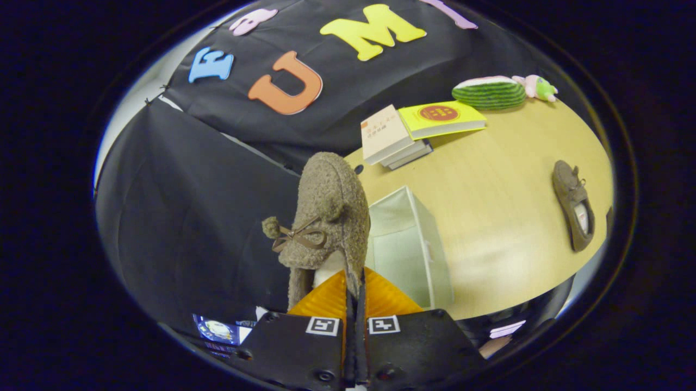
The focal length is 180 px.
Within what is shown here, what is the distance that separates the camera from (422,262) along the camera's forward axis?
372mm

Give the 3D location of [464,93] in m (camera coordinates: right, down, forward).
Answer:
(0.366, -0.418, 0.395)

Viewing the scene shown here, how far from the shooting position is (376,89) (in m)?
0.573

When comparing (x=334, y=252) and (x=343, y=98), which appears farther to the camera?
(x=343, y=98)

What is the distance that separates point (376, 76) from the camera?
51.9 cm

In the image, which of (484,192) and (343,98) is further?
(343,98)

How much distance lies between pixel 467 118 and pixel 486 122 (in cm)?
8.7

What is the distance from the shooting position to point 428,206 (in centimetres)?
44.2

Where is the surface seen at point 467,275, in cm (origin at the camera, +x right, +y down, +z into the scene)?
(23.6, 17.4, 28.8)

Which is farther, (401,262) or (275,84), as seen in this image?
(275,84)

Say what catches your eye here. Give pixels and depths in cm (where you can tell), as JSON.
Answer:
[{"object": "counter", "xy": [489, 228], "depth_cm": 30.3}, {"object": "small pink-and-green soft toy", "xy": [538, 87]}, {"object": "striped green watermelon-slice plush", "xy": [489, 92]}, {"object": "fuzzy brown shoe", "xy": [329, 212], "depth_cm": 13.1}]

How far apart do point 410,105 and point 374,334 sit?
81.2 cm

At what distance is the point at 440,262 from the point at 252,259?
81.4cm

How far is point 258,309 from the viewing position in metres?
0.661

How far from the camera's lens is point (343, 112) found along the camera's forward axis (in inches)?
26.91

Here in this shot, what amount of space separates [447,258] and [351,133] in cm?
71.2

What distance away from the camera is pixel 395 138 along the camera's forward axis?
0.479 meters

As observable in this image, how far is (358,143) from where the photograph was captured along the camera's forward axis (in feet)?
2.733
